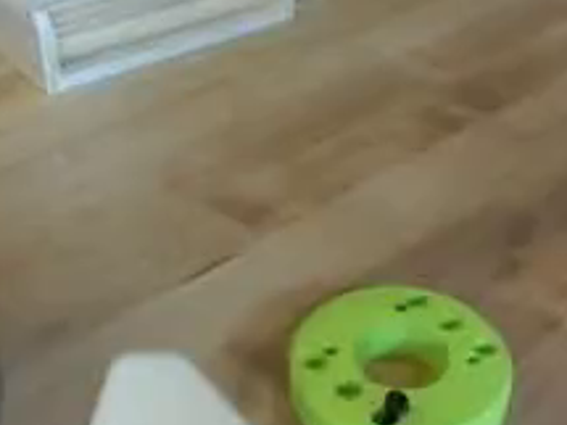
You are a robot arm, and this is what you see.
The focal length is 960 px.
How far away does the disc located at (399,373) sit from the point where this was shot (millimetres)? 392 millimetres or so.
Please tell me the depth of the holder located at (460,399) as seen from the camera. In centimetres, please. Depth: 36.4 centimetres.
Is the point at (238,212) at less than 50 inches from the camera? Yes.
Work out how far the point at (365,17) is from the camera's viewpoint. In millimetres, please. 706 millimetres, roughly.
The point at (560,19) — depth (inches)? It's roughly 28.0 inches from the lens.
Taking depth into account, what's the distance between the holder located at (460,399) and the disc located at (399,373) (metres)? About 0.035 metres, straight-line.
